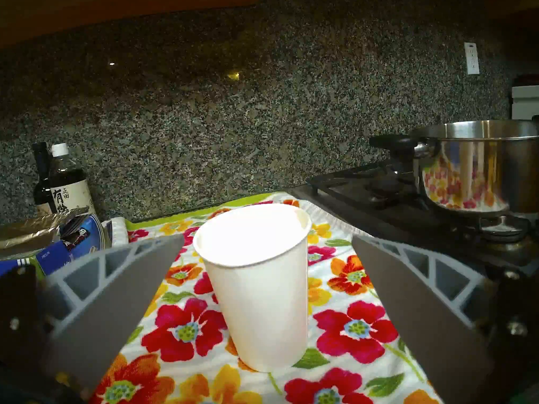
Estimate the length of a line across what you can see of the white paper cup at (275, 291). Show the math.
Real span ≈ 12.4 cm
Endpoints: (241, 207), (302, 355)
Span in pixels = √((302 − 241)² + (355 − 207)²) = 160 px
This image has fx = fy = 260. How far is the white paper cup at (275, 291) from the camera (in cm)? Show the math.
Depth = focal length × real span / span in pixels = 260 × 12.4 / 160 = 20.1 cm
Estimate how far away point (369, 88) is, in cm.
69.5
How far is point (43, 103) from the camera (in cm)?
49.1
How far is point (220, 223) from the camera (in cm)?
20.1
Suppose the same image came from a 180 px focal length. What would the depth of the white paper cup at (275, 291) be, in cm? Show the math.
Depth = focal length × real span / span in pixels = 180 × 12.4 / 160 = 13.9 cm
